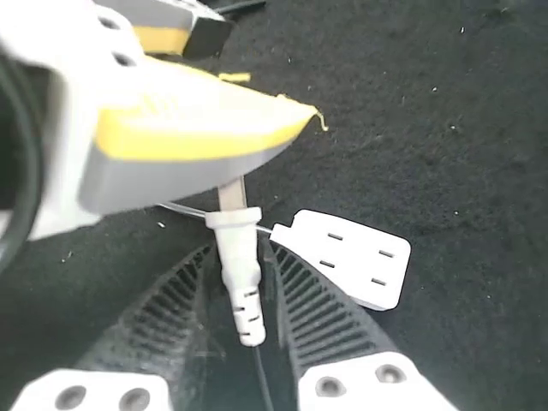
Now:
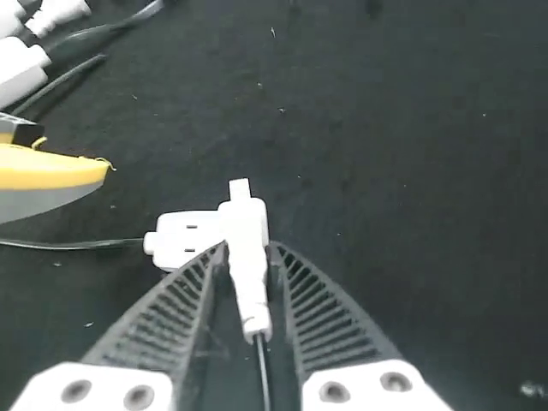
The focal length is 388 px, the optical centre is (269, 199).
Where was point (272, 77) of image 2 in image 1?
[454, 85]
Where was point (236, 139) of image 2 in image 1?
[393, 146]
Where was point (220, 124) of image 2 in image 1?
[379, 122]
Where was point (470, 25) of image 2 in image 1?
out of view
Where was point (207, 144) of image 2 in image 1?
[358, 140]
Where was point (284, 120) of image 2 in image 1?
[456, 141]
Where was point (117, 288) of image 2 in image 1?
hidden
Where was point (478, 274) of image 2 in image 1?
out of view
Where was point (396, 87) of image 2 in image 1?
out of view
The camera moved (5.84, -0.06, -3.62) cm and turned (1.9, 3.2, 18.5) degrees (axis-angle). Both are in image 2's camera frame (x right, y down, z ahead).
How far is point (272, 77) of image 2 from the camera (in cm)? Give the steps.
Match in image 1: (454, 85)
Lens distortion: small
Corrected for the turn = (454, 85) rotated by (-1.9, -3.2, -18.5) degrees = (385, 53)
Shift in x = 385 - 272 = 113 px
Pixels from centre = 385 - 269 = 116 px
Depth = (focal length * move right - pixels from centre * move ahead) / shift = (388 * 5.84 - 116 * (-3.62)) / 113 = (2265.92 - (-419.92)) / 113 = 2685.84 / 113 = 23.8 cm
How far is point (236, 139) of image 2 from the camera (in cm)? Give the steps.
Match in image 1: (393, 146)
Lens distortion: small
Corrected for the turn = (393, 146) rotated by (-1.9, -3.2, -18.5) degrees = (349, 127)
Shift in x = 349 - 236 = 113 px
Pixels from centre = 349 - 269 = 80 px
Depth = (focal length * move right - pixels from centre * move ahead) / shift = (388 * 5.84 - 80 * (-3.62)) / 113 = (2265.92 - (-289.6)) / 113 = 2555.52 / 113 = 22.6 cm
